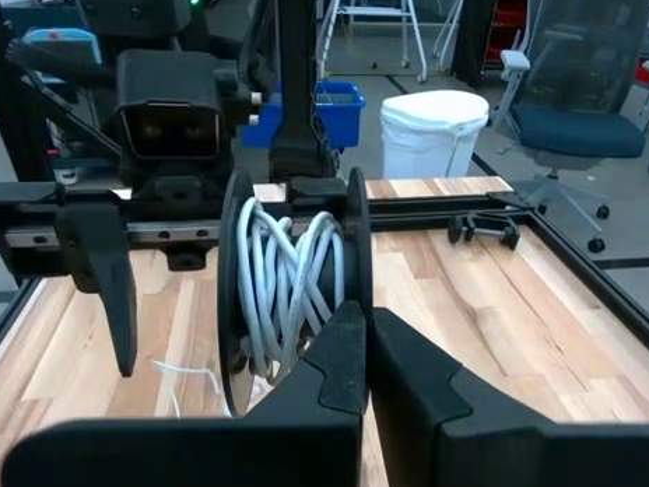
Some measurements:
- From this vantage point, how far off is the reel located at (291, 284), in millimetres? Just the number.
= 125
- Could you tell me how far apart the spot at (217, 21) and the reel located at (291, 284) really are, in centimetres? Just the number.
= 30.0
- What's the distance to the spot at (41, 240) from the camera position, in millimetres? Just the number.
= 224
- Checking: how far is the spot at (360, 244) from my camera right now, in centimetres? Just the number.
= 11.7
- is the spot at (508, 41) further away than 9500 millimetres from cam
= no
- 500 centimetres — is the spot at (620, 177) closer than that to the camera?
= yes
